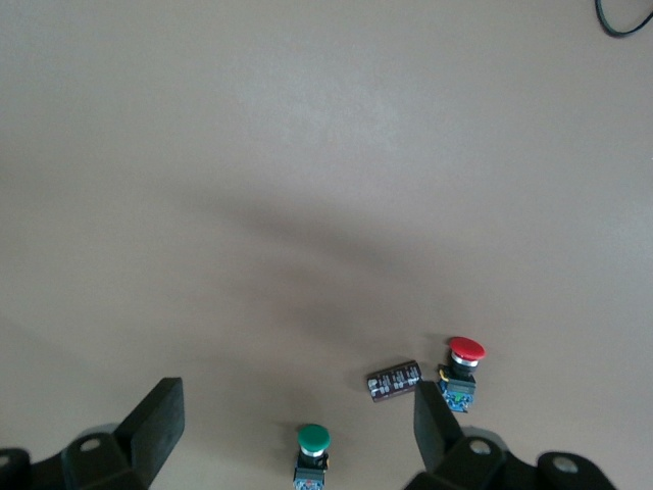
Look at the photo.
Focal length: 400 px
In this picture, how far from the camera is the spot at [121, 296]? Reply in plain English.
The depth is 45.3 cm.
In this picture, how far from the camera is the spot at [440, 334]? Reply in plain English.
The depth is 45.6 cm.
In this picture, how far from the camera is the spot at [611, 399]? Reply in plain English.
The depth is 46.9 cm.
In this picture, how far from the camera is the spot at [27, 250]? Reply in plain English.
The depth is 44.3 cm.
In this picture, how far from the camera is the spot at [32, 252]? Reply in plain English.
The depth is 44.4 cm.
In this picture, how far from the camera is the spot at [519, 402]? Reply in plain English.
The depth is 47.2 cm.
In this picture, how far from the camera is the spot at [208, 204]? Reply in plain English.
Maybe 43.0 cm.
